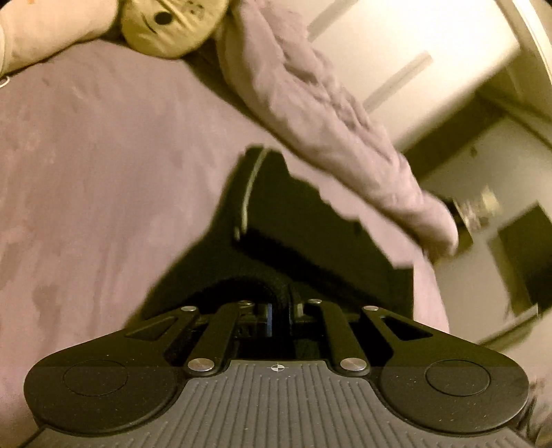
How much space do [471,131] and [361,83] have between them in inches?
81.56

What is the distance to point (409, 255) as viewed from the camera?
806mm

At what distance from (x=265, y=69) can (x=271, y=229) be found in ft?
1.399

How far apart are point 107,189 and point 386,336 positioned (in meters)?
0.305

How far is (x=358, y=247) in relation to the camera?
1.840 ft

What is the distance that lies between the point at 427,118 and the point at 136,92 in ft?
7.733

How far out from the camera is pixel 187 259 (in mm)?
272

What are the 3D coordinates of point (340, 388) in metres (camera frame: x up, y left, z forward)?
(-0.038, -0.015, 0.052)

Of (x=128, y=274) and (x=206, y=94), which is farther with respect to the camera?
(x=206, y=94)

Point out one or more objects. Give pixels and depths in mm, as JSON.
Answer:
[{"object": "mauve bedspread", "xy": [86, 172], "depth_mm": 239}, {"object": "black garment", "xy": [310, 234], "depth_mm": 432}]

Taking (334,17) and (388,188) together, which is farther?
(334,17)

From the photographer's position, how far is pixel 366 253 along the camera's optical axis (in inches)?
22.22

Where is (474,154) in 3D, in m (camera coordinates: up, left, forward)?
(0.920, -2.439, 2.394)

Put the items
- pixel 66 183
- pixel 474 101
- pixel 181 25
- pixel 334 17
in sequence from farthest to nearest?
pixel 474 101 > pixel 334 17 > pixel 181 25 > pixel 66 183

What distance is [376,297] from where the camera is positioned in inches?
17.62

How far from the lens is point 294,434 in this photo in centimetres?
3.9

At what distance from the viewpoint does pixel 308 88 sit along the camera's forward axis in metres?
0.741

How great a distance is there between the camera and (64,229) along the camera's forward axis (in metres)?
0.193
